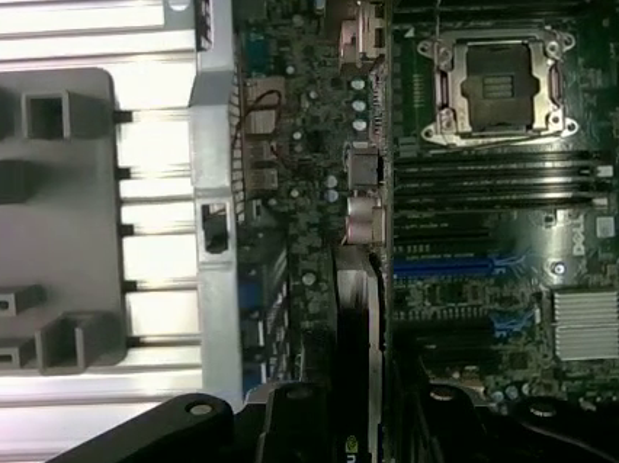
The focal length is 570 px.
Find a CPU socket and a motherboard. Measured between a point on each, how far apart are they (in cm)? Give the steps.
CPU socket: pixel (499, 77), depth ≈ 37.1 cm
Motherboard: pixel (544, 106), depth ≈ 36.8 cm
Gap across the image ≈ 3.4 cm
Depth gap = 37.1 − 36.8 = 0.3 cm
Total distance = √(gap across the image² + depth gap²) = √(3.4² + 0.3²) = 3.4 cm
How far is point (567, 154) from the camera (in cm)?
37.2
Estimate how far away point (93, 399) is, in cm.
40.5
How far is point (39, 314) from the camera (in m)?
0.40
